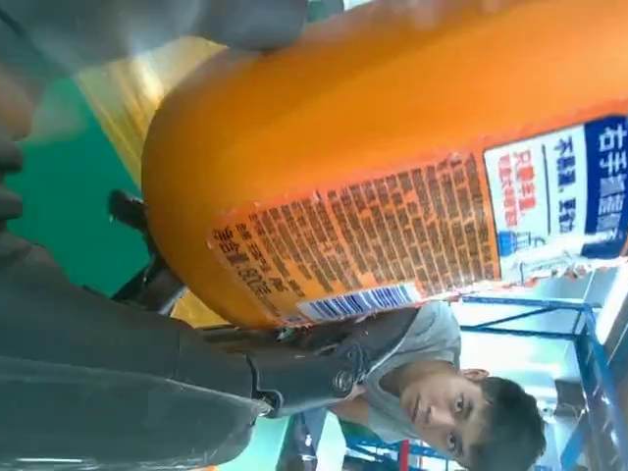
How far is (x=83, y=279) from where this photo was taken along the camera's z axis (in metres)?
0.329

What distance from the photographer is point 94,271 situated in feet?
1.108

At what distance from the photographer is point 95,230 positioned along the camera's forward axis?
33.8cm

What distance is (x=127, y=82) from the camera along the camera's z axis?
36.5 cm

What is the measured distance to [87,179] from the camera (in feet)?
1.082

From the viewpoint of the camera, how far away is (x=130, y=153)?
372 mm

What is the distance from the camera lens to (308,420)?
872mm
